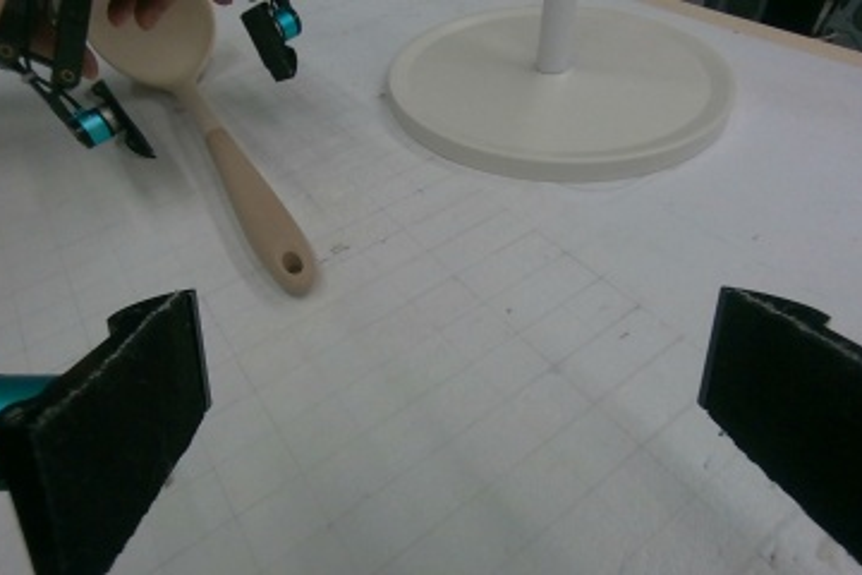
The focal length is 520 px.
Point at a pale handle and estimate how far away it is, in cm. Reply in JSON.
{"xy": [278, 245], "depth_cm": 22.5}
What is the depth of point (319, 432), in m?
0.179
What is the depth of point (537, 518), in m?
0.154
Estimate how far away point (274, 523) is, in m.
0.159
